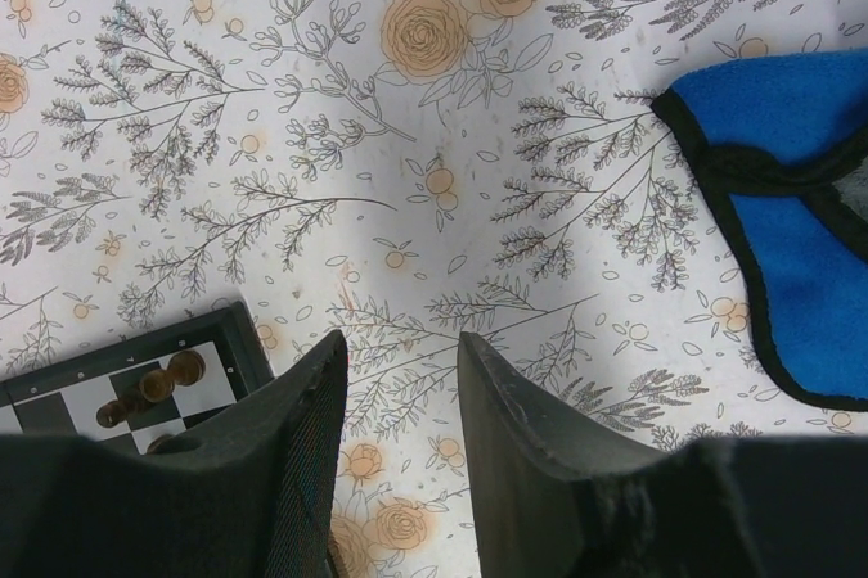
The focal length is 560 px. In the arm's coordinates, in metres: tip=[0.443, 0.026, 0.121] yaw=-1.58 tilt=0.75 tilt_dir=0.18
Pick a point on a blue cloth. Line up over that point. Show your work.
Blue cloth: at (853, 334)
Going straight down, the gripper lands at: (448, 281)
Error right in the picture: about 0.161 m
Error up in the picture: about -0.015 m
Picture right, in the arm's axes = (cos(yaw), sin(yaw)) = (cos(-1.58), sin(-1.58)) = (-0.009, -1.000)
Picture up, in the arm's axes = (-sin(yaw), cos(yaw)) = (1.000, -0.009)
Move = error right * picture right + error up * picture up = 0.161 * (-0.009, -1.000) + (-0.015) * (1.000, -0.009) = (-0.016, -0.161) m
New position = tip + move = (0.443, 0.026) + (-0.016, -0.161) = (0.427, -0.135) m
Distance to move = sqrt((-0.016)^2 + (-0.161)^2) = 0.162 m
Already lined up (within 0.02 m)? 0.162 >= 0.02, so no
